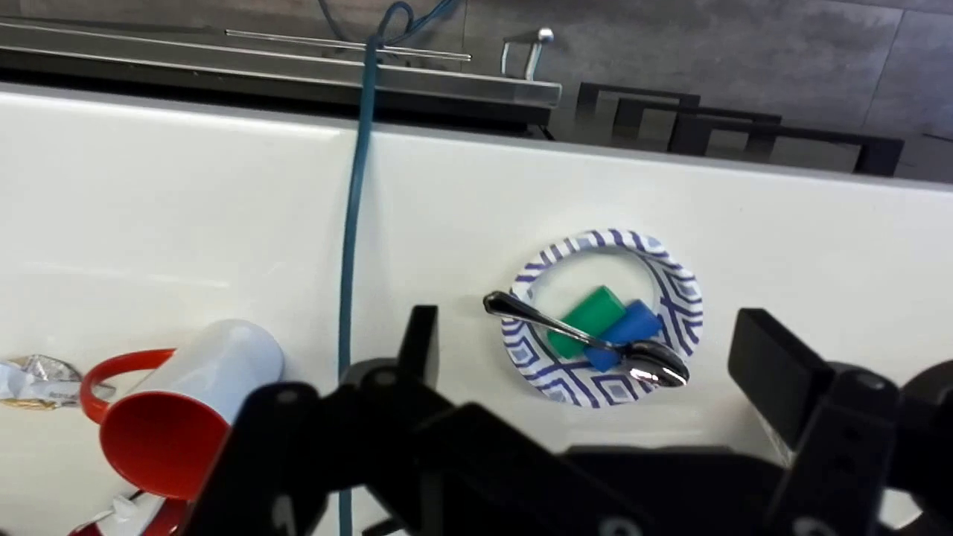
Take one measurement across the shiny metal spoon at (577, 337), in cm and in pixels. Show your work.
True size ≈ 16.5 cm
Endpoints: (484, 306), (689, 374)
Apparent size = √((689 − 484)² + (374 − 306)²) = 216 px
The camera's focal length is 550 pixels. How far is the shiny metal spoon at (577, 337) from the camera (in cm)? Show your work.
Distance from the camera = focal length × true size / apparent size = 550 × 16.5 / 216 = 42.0 cm
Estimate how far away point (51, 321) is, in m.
0.45
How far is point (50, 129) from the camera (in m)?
0.39
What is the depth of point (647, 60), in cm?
117.6
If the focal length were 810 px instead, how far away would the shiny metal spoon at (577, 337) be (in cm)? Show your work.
Distance from the camera = focal length × true size / apparent size = 810 × 16.5 / 216 = 61.9 cm
